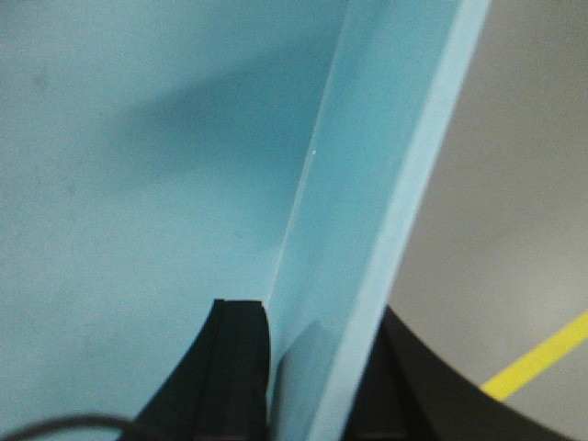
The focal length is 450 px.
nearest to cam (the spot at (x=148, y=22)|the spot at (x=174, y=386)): the spot at (x=174, y=386)
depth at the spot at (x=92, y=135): 161 millimetres
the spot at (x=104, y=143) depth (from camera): 162 millimetres
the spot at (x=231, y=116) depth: 167 millimetres
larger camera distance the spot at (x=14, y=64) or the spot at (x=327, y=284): the spot at (x=14, y=64)
